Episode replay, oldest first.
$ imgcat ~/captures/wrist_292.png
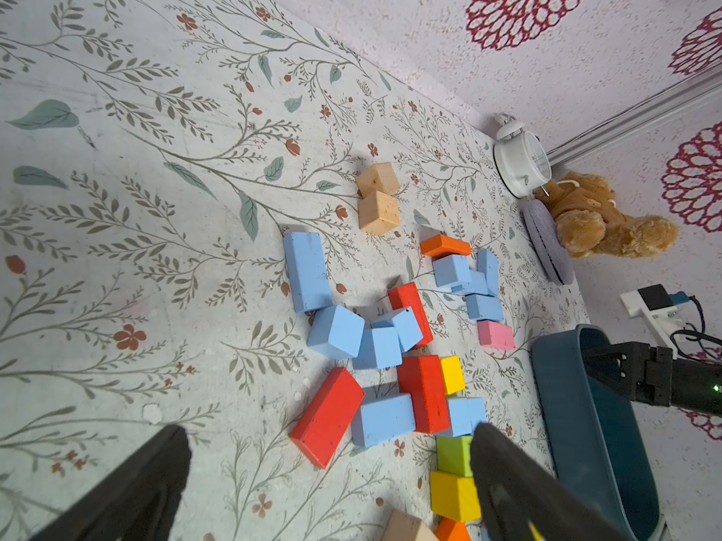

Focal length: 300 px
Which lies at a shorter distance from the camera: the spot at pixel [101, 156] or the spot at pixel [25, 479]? the spot at pixel [25, 479]
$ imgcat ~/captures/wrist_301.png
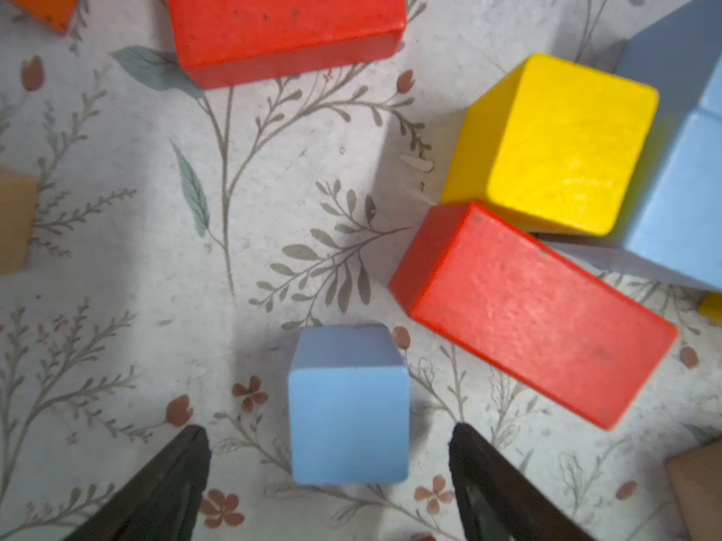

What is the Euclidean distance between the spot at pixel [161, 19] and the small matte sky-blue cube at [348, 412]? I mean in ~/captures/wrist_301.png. 11.5 centimeters
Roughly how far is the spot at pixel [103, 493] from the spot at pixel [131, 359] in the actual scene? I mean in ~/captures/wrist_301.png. 4.6 centimeters
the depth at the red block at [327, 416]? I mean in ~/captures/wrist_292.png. 21.9 centimeters
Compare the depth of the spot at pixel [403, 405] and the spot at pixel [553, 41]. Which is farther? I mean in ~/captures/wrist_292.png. the spot at pixel [553, 41]
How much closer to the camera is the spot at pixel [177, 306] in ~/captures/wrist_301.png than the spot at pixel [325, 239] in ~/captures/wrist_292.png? 19.2 centimeters
